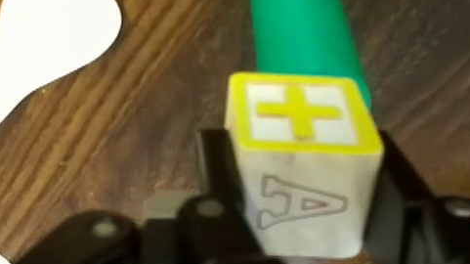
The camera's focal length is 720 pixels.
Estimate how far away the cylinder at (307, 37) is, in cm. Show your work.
Real size: about 2.7 cm
Edges: (256, 53), (348, 25)
Apparent size = sqrt((348 - 256)^2 + (53 - 25)^2) = 96 px
Distance = focal length * real size / apparent size = 720 * 2.7 / 96 = 20.3 cm
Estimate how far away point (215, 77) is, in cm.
26.0
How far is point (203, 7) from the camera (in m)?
0.241
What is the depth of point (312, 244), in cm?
15.6
